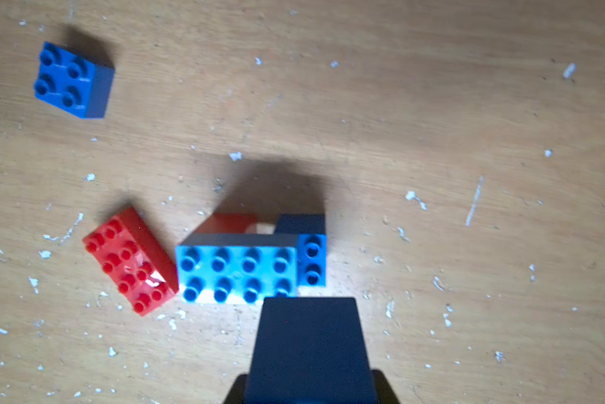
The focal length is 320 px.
Prompt: Hand placement for shoving the red-orange square brick seen at [231, 222] toward the gripper: right or left side of it, from the camera's view?
Response: left

Prompt: Suppose a toss meant for the red-orange long studded brick seen at [129, 260] hit the light blue long studded brick seen at [238, 270] instead. Did it go wide to the left or right of the target, as seen by the camera?
Response: right

Prompt: Pick the item nearer the photo's left edge: the dark blue square leg brick seen at [312, 263] or the red-orange long studded brick seen at [129, 260]?
Response: the red-orange long studded brick

